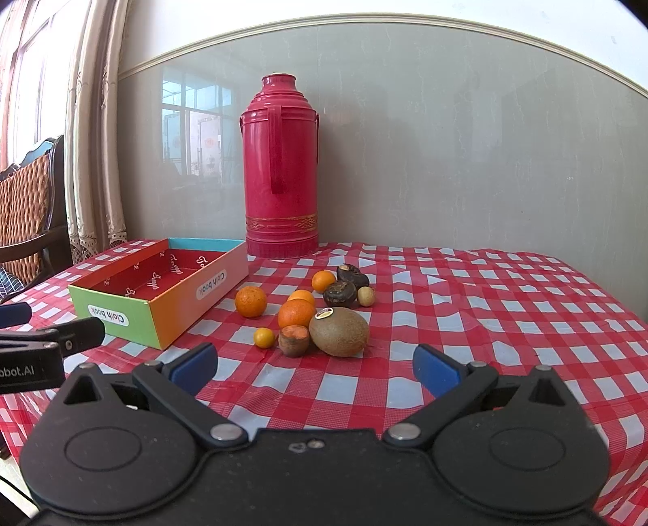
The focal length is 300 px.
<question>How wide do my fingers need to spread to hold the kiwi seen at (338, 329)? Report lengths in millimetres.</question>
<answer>53 millimetres.</answer>
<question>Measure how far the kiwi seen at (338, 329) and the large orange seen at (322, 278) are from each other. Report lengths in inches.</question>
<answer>5.7 inches.</answer>
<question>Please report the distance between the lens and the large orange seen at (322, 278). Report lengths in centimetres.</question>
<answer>39.7 centimetres.</answer>
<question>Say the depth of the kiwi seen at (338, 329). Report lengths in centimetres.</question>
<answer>25.9 centimetres.</answer>
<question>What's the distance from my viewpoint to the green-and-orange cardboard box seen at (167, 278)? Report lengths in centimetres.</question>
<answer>45.5 centimetres.</answer>
